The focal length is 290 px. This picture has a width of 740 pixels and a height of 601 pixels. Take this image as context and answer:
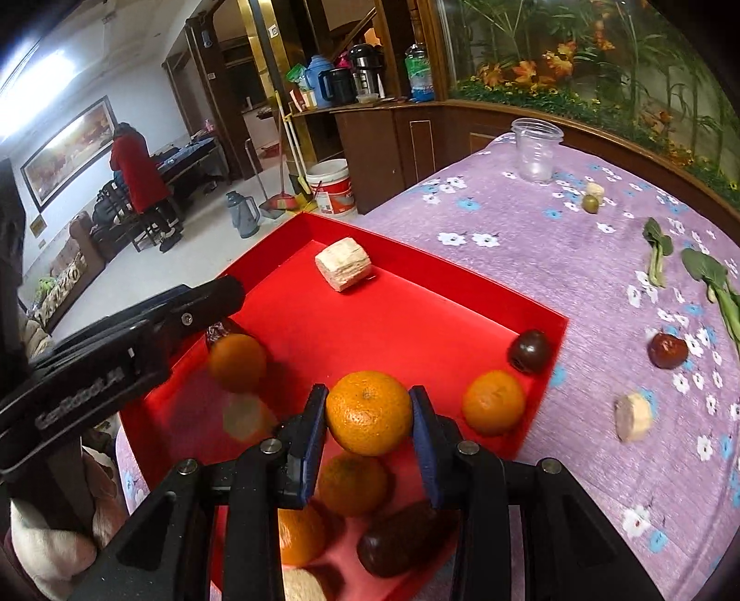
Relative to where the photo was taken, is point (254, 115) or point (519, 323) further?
point (254, 115)

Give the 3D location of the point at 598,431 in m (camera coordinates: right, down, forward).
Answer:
(0.142, 0.068, 0.120)

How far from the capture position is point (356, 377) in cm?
11.0

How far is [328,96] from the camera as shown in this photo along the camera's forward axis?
1.176 meters

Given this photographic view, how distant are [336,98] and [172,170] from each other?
240.4cm

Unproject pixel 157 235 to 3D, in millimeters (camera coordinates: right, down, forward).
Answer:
(-2487, -1006, 2611)

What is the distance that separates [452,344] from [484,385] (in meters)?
0.051

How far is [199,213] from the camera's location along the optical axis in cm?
266.7

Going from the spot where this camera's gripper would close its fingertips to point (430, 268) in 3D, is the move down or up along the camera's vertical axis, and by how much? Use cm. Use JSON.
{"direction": "up", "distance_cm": 7.2}

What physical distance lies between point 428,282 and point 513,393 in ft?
0.342

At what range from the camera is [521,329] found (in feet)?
0.551

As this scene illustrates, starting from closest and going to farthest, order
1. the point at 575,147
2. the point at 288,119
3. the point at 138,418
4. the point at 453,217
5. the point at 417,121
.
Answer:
the point at 138,418 < the point at 453,217 < the point at 575,147 < the point at 417,121 < the point at 288,119

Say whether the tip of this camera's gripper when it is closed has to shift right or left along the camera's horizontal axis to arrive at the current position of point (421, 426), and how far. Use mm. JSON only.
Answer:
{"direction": "right", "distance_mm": 18}

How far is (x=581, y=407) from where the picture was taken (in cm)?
13.3

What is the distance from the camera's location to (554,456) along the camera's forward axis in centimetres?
12.1

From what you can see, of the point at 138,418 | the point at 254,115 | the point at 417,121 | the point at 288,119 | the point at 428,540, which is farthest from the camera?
the point at 254,115

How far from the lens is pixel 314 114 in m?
1.569

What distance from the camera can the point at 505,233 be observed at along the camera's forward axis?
0.251m

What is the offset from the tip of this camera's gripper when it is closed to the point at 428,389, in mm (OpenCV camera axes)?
(36, 6, 34)

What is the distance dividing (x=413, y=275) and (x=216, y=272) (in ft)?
6.154

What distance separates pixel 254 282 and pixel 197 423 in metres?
0.129

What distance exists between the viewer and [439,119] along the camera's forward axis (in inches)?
42.77

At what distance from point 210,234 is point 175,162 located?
1.381m

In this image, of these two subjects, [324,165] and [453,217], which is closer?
[453,217]

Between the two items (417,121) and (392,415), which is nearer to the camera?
(392,415)

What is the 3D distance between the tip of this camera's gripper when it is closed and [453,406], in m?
0.058

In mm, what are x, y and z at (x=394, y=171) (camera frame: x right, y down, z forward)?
(155, -781, 1355)
